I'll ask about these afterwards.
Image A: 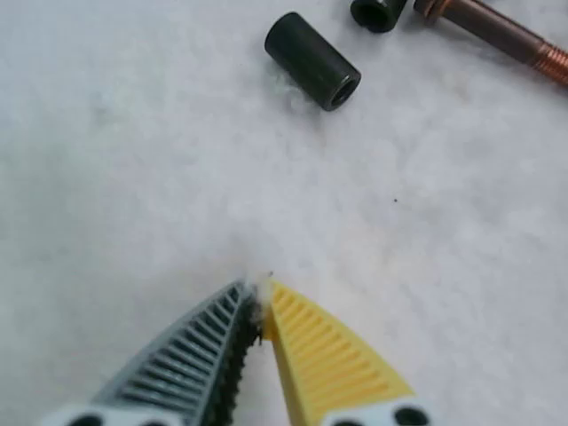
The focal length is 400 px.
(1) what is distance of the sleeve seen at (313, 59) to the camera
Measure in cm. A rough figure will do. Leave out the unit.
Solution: 14
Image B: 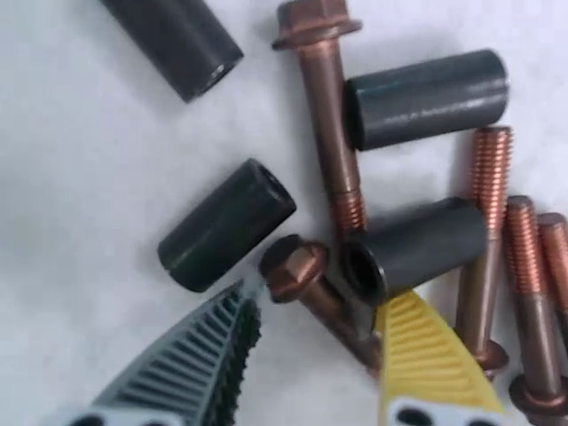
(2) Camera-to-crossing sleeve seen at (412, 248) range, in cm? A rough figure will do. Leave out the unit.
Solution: 10
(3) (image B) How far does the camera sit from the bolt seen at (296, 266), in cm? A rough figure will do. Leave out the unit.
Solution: 11
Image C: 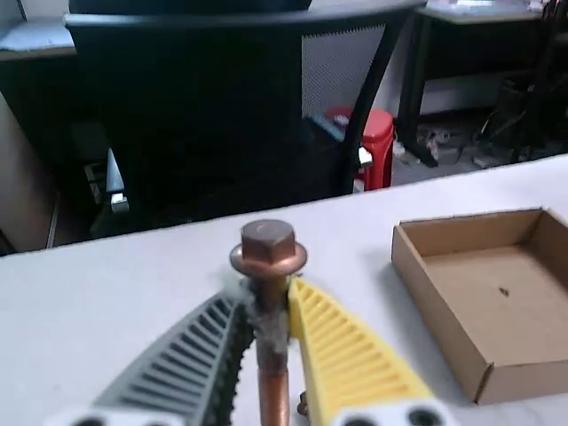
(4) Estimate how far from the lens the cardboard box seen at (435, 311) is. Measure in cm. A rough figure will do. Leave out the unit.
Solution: 31
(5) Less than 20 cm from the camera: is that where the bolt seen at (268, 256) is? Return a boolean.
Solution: true
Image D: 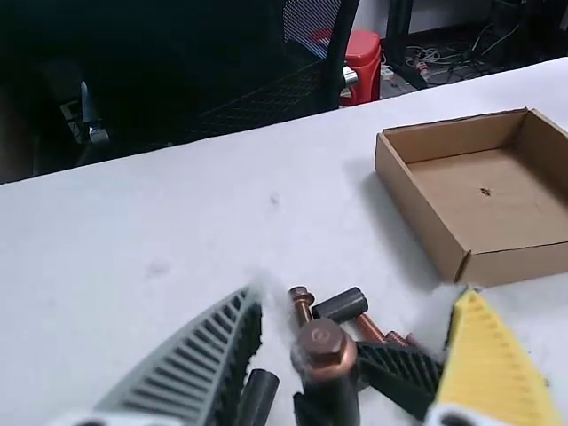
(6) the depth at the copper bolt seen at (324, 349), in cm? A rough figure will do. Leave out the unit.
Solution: 12
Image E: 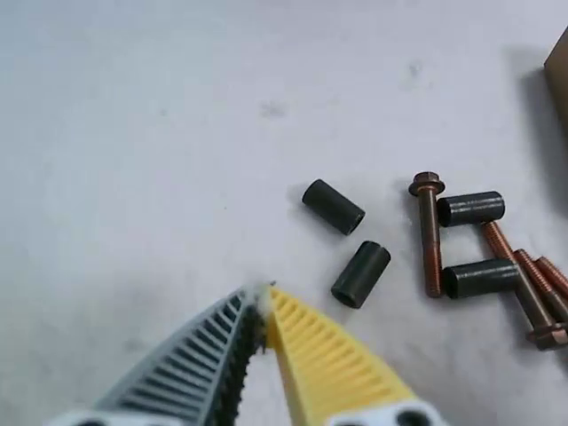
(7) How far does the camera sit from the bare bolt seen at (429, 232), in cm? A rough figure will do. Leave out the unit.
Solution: 22
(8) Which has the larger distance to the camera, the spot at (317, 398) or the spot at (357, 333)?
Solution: spot at (357, 333)
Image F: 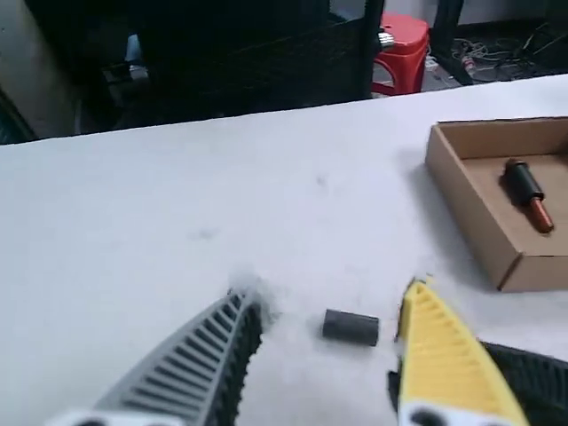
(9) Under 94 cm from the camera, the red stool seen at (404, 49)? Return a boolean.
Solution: false
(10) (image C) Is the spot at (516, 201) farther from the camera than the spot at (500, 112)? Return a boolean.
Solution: false
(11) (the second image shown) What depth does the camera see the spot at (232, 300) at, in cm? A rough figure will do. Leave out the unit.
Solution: 11
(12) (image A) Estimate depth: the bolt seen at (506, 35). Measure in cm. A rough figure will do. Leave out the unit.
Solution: 14
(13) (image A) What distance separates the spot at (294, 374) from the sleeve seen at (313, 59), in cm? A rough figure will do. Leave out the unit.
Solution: 10
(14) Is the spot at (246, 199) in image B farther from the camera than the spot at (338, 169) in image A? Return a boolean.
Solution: false
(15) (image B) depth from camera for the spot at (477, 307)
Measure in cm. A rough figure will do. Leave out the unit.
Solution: 12
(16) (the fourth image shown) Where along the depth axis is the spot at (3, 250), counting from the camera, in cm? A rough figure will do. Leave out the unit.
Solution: 35
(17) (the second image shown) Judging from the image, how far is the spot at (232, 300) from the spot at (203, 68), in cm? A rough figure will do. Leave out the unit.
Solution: 6
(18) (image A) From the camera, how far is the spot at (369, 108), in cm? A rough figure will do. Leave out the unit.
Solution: 15
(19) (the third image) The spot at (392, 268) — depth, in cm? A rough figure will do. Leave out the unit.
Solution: 39
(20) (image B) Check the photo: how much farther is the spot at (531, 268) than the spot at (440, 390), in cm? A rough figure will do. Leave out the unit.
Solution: 3
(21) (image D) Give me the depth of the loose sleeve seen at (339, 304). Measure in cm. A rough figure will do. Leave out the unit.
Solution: 26
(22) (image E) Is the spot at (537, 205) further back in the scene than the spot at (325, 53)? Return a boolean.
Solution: false
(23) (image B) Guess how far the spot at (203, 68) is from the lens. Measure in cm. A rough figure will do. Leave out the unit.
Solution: 9
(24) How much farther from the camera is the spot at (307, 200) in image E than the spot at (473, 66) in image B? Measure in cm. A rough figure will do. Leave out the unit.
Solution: 13
